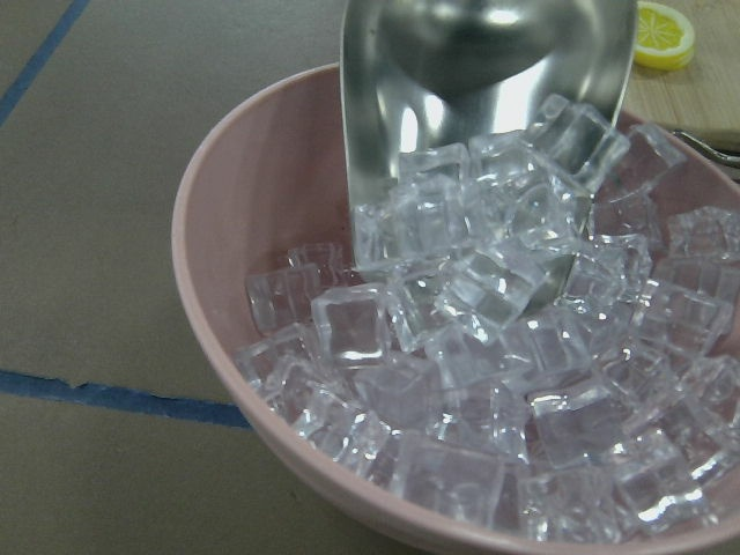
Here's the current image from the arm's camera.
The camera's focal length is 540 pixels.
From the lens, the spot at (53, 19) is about 35.8 cm away.
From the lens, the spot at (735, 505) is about 13.2 cm away.
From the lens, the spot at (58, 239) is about 26.7 cm away.
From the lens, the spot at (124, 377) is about 23.4 cm away.
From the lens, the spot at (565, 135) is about 19.3 cm away.
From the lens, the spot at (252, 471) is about 21.9 cm away.
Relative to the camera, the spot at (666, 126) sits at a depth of 34.7 cm.
